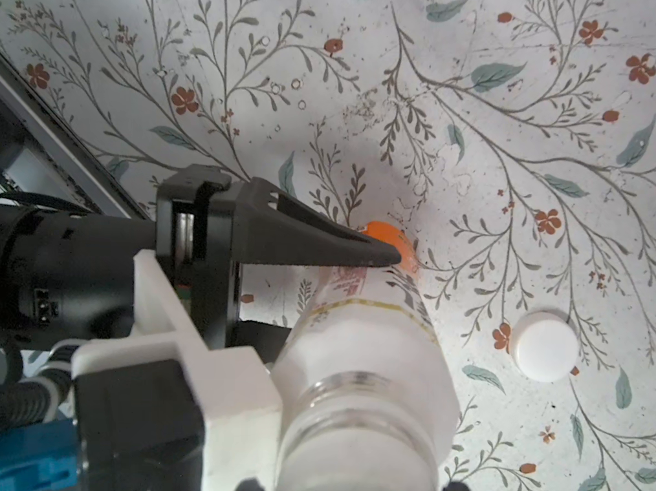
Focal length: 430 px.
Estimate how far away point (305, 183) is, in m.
0.272
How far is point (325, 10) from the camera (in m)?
0.256
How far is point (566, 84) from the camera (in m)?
0.256
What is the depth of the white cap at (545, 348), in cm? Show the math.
Physical span ≈ 4.3 cm
Edges: (518, 321), (569, 372)
Span in pixels = √((569 - 518)² + (372 - 321)²) = 72 px
Distance = focal length · physical span / span in pixels = 430 · 4.3 / 72 = 25.7 cm
